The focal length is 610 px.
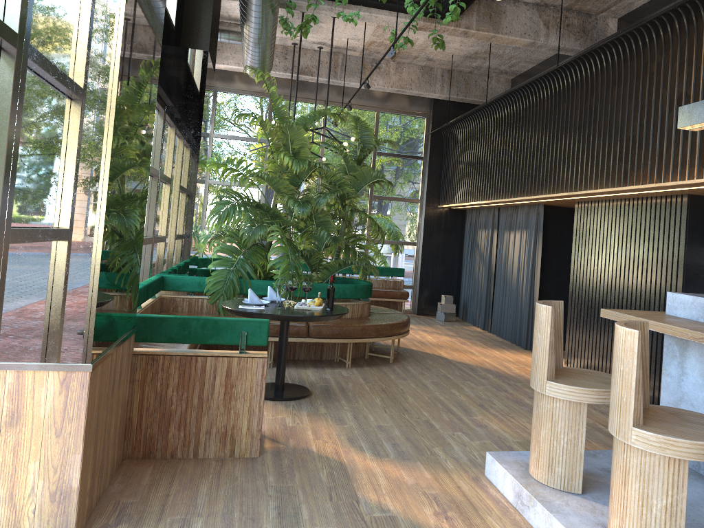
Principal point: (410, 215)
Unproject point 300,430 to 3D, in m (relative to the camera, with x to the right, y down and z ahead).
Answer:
(-0.78, 1.54, 4.36)

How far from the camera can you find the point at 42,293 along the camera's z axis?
2.61 metres

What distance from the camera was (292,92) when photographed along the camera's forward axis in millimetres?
10927

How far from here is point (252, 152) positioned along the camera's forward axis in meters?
10.8

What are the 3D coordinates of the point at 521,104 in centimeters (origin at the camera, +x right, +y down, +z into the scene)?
(148, -148, 814)

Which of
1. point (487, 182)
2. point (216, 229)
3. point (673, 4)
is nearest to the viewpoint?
point (673, 4)

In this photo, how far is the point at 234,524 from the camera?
2.92 meters

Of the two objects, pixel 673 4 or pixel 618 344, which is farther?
pixel 673 4

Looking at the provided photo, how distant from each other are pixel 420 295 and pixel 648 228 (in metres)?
5.79

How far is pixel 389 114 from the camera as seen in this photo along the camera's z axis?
11.5 metres

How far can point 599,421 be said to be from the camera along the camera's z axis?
5162 millimetres

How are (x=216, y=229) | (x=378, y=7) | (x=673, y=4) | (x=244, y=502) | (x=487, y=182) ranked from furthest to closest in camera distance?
(x=487, y=182) → (x=378, y=7) → (x=216, y=229) → (x=673, y=4) → (x=244, y=502)

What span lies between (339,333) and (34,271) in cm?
396

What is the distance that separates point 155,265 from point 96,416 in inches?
151

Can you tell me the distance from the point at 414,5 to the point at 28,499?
219 inches

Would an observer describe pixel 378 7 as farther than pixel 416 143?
No

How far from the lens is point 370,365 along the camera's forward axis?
263 inches

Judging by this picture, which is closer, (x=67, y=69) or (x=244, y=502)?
(x=67, y=69)

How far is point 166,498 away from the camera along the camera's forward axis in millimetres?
3135

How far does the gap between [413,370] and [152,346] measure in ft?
9.58

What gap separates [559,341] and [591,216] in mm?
3790

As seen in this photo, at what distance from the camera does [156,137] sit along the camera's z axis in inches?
252

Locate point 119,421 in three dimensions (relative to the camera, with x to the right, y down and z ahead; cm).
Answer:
(-161, 114, 339)
